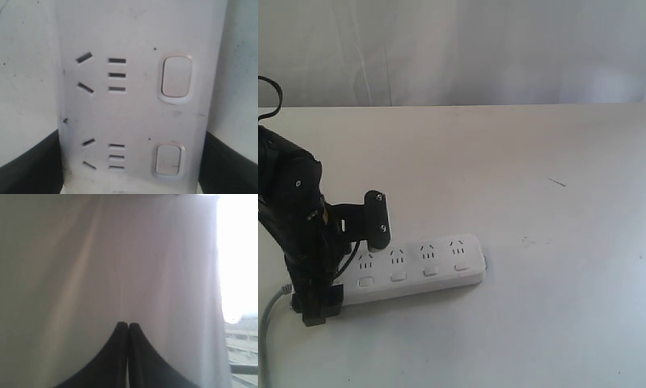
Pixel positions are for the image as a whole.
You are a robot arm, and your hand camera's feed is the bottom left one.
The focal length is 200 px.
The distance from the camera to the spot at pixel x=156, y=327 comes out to 0.490 meters.
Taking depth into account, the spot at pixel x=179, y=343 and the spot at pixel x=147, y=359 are 0.455 meters apart.
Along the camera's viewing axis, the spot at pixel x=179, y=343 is 0.499 meters out.
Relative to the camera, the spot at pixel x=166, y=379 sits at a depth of 0.065 meters.
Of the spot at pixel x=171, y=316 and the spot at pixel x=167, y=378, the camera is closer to the spot at pixel x=167, y=378.
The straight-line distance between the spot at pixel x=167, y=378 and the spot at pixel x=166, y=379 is 0.001 meters.
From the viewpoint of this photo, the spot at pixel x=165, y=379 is 0.064 meters away.
